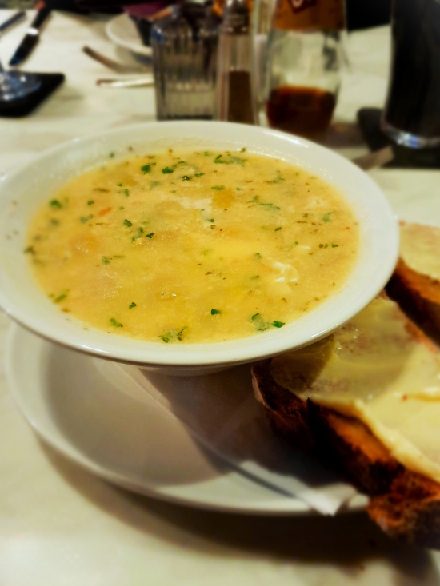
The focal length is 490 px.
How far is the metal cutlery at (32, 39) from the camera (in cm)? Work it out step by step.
Edge pixels: (47, 6), (15, 65)
Physical size ≈ 10.4 cm
Size in pixels = sqrt((47 - 15)^2 + (65 - 6)^2) = 67 px
Distance from the camera = focal length * physical size / size in pixels = 490 * 10.4 / 67 = 76.1 cm
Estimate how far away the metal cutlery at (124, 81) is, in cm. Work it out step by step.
Edge pixels: (96, 84), (154, 79)
Physical size ≈ 7.2 cm
Size in pixels = sqrt((154 - 96)^2 + (84 - 79)^2) = 58 px
Distance from the camera = focal length * physical size / size in pixels = 490 * 7.2 / 58 = 60.8 cm
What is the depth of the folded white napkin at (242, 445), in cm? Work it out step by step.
Edge pixels: (128, 364), (332, 514)
Physical size ≈ 10.9 cm
Size in pixels = sqrt((332 - 128)^2 + (514 - 364)^2) = 253 px
Distance from the camera = focal length * physical size / size in pixels = 490 * 10.9 / 253 = 21.1 cm
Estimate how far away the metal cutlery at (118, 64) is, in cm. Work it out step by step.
Edge pixels: (82, 48), (150, 72)
Physical size ≈ 10.0 cm
Size in pixels = sqrt((150 - 82)^2 + (72 - 48)^2) = 72 px
Distance from the camera = focal length * physical size / size in pixels = 490 * 10.0 / 72 = 68.1 cm
